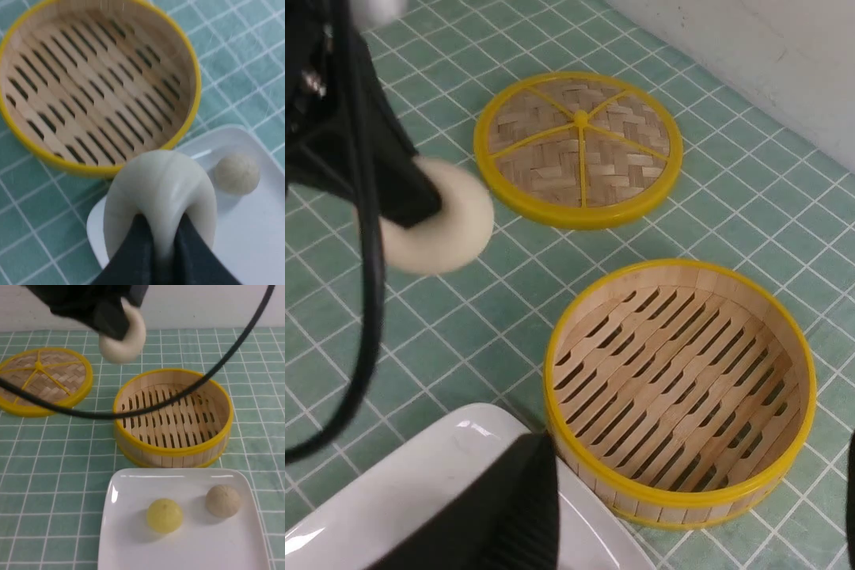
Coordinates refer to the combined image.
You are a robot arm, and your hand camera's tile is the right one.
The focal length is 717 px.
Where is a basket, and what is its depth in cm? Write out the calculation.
Location: (679, 387)
Edges: (586, 289), (771, 492)
Span in pixels = √((771 - 586)² + (492 - 289)²) = 275 px
Real span ≈ 22.8 cm
Distance = focal length × real span / span in pixels = 717 × 22.8 / 275 = 59.4 cm
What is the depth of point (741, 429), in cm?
59.9
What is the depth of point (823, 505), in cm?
59.7
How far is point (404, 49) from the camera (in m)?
0.860
